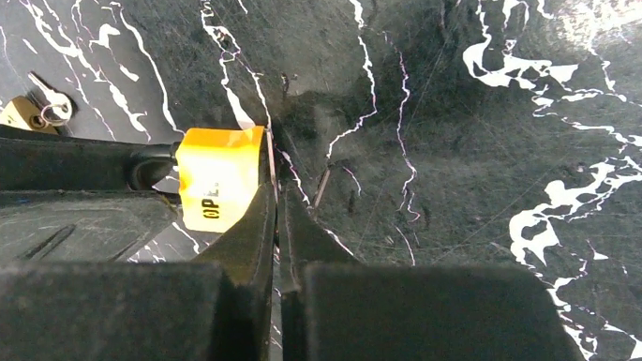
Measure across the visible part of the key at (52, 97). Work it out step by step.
Real size ~ 3.5 cm
Endpoints: (28, 75), (71, 115)
Size in the image = sqrt((71 - 28)**2 + (115 - 75)**2) = 59 px
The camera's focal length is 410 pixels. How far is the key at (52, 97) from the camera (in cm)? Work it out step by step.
Depth = focal length * real size / size in the image = 410 * 3.5 / 59 = 24.3 cm
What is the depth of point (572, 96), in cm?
12.3
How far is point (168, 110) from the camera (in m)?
0.201
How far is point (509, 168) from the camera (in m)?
0.144
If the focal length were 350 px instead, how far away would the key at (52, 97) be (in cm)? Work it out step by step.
Depth = focal length * real size / size in the image = 350 * 3.5 / 59 = 20.8 cm
